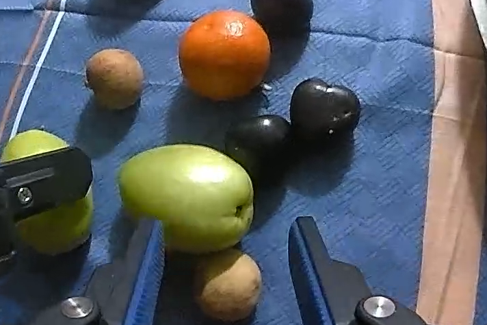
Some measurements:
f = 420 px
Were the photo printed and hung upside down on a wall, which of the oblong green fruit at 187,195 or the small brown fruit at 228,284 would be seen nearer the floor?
The oblong green fruit
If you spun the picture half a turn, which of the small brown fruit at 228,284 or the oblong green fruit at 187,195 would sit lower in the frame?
The oblong green fruit
